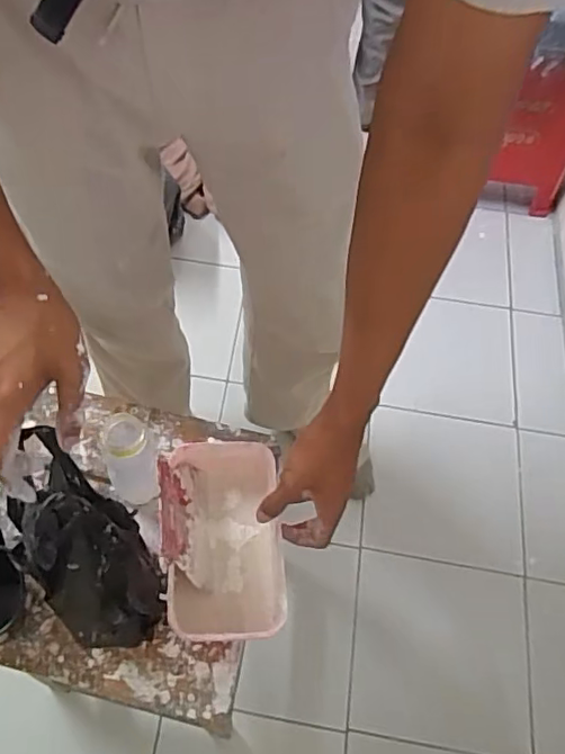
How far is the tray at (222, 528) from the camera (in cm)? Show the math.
Endpoints: (212, 442), (229, 641)
Real span ≈ 19.7 cm
Span in pixels = √((229 - 212)² + (641 - 442)²) = 200 px
Focal length ≈ 640 px
Depth = focal length · real span / span in pixels = 640 · 19.7 / 200 = 63.0 cm
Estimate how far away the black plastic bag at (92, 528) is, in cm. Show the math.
Endpoints: (20, 436), (152, 636)
Real span ≈ 21.1 cm
Span in pixels = √((152 - 20)² + (636 - 436)²) = 240 px
Depth = focal length · real span / span in pixels = 640 · 21.1 / 240 = 56.3 cm
